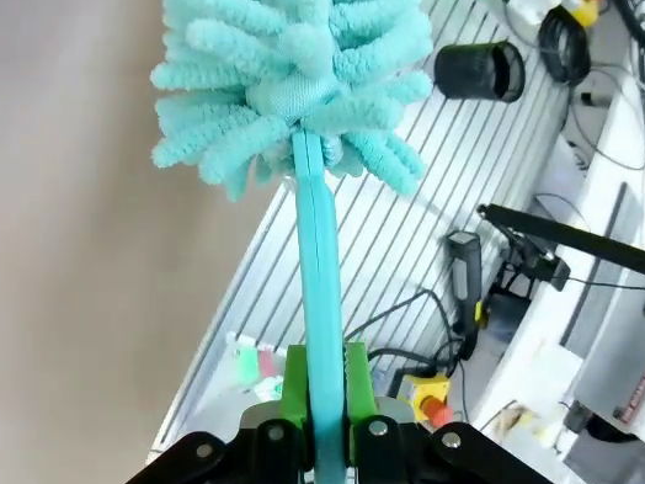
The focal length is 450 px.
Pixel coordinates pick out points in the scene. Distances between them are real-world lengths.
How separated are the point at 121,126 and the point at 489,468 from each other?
29.9cm

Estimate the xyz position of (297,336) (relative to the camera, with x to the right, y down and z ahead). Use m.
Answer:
(-0.033, 0.124, 0.577)

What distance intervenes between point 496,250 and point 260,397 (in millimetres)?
445

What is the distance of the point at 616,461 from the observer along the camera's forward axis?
1.96 m

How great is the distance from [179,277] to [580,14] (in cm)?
77.0

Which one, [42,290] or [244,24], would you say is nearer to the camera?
[244,24]

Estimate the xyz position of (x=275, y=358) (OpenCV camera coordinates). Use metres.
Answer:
(-0.060, 0.150, 0.557)

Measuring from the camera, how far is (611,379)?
2.461ft

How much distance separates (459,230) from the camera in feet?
2.20

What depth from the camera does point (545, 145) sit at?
2.388ft

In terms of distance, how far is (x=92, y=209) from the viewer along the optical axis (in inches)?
11.45

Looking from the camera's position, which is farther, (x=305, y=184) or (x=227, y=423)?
(x=227, y=423)

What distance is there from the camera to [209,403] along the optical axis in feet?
1.74

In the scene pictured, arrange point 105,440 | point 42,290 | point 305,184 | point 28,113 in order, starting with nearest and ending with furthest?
point 305,184, point 28,113, point 42,290, point 105,440

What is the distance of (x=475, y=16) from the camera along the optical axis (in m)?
0.59

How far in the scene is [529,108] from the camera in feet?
2.26

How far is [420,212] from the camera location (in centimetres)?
62.7

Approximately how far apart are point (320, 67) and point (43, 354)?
12.38 inches

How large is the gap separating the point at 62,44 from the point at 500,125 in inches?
24.55

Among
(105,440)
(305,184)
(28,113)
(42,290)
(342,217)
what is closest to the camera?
(305,184)

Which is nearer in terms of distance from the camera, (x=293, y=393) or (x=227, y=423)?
(x=293, y=393)

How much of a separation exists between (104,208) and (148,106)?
80mm

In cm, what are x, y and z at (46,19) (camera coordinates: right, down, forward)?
(-18.5, -15.5, 23.7)
